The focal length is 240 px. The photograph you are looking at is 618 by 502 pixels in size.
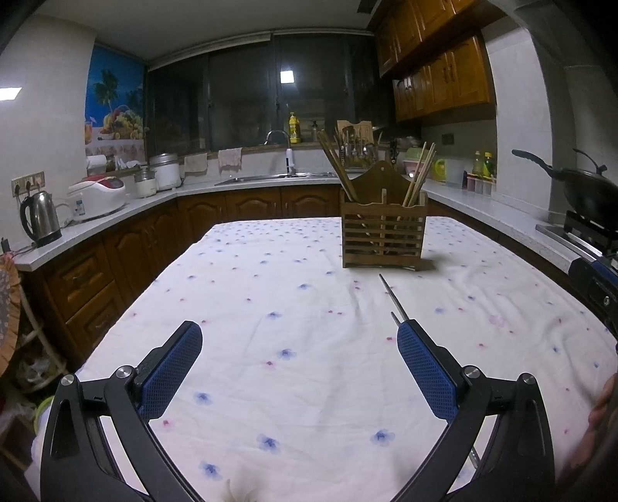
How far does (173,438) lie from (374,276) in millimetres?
350

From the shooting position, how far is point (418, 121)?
1.53 m

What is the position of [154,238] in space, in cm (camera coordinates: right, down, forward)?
(-81.7, -9.2, 119.3)

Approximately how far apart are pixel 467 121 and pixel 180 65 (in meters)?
2.55

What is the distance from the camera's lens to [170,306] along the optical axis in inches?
12.22

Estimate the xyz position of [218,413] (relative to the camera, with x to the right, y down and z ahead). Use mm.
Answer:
(-67, 136, 162)

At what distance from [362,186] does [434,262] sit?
0.20 meters

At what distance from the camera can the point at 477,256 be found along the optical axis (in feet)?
1.32

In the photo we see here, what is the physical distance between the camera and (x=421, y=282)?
34.5 cm

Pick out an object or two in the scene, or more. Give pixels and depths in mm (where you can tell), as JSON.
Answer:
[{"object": "dark window", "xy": [247, 96]}, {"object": "white rice cooker", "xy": [98, 195], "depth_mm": 813}]

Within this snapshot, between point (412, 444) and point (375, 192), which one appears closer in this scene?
point (412, 444)

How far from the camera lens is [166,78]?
1643 mm

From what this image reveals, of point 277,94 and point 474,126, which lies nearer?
point 474,126

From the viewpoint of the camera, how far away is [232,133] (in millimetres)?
1898

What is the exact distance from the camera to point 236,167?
1836mm

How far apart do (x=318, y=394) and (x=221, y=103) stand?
2324 mm

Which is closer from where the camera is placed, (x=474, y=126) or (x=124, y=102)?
(x=474, y=126)

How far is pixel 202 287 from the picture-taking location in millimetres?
363
